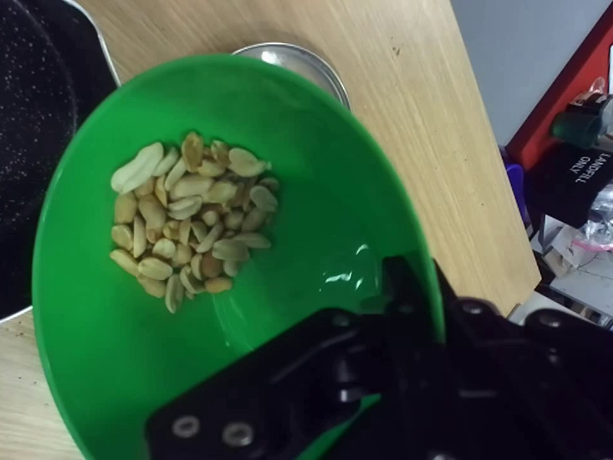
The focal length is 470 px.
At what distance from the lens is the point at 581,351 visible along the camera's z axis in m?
0.107

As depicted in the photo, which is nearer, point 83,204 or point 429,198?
point 83,204

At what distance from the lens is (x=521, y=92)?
49.47 inches

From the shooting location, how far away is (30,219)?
0.274 metres

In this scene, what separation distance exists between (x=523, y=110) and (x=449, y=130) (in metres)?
0.897

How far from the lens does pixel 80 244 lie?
200 mm

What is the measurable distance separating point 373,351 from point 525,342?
3.7cm

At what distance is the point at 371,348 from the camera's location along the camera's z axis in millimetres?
120

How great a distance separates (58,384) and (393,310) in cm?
13.3

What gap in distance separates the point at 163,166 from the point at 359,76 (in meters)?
0.241

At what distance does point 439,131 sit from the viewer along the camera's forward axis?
490 mm

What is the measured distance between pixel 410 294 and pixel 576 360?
0.045 m

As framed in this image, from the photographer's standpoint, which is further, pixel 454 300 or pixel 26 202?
pixel 26 202

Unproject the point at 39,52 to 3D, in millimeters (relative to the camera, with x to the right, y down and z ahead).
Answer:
(-136, -91, 248)

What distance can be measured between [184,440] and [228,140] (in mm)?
144

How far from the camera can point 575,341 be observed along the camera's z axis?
0.359 feet

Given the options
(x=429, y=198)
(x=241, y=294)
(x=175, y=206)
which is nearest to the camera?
(x=175, y=206)

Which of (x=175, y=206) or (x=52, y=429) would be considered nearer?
(x=175, y=206)

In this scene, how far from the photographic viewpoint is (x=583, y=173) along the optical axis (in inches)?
46.19

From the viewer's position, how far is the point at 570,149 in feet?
4.084

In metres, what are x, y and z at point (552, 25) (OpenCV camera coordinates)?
(0.666, -0.556, 1.244)

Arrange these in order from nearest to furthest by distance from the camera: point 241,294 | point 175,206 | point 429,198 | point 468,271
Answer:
point 175,206
point 241,294
point 429,198
point 468,271

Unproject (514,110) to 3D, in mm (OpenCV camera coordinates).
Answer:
(569, -326, 1257)
